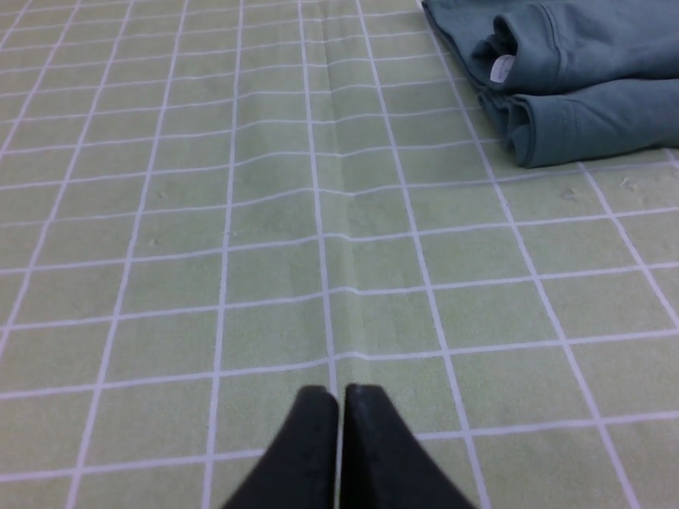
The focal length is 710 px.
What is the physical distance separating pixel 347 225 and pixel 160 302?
0.329 ft

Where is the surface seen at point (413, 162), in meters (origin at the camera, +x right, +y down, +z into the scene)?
(0.042, -0.052, 0.400)

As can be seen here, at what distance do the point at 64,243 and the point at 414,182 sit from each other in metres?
0.19

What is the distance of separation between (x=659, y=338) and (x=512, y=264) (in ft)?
0.23

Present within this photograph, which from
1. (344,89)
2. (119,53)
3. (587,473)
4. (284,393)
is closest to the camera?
(587,473)

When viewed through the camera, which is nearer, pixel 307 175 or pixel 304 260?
pixel 304 260

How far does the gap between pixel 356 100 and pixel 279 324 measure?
20.2 centimetres

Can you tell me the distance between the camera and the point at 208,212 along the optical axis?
14.87 inches

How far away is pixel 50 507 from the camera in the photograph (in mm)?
249

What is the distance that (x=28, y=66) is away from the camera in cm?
53.6

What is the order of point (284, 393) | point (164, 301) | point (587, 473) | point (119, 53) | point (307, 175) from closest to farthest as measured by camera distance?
1. point (587, 473)
2. point (284, 393)
3. point (164, 301)
4. point (307, 175)
5. point (119, 53)

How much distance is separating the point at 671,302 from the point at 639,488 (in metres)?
0.10

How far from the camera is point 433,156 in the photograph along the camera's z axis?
40.3 cm

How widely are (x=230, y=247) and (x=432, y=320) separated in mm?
110

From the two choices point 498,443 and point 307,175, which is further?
point 307,175

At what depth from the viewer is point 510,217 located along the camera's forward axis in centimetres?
35.6

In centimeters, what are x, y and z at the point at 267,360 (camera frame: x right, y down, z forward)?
(-3.0, 4.4, 29.4)

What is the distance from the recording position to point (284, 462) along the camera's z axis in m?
0.09

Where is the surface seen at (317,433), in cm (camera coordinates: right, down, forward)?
(-0.3, 2.4, 9.5)

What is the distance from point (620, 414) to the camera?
26.4 cm

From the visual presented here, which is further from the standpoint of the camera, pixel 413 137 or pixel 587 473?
pixel 413 137

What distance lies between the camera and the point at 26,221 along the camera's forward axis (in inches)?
15.04

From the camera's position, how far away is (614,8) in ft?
1.43
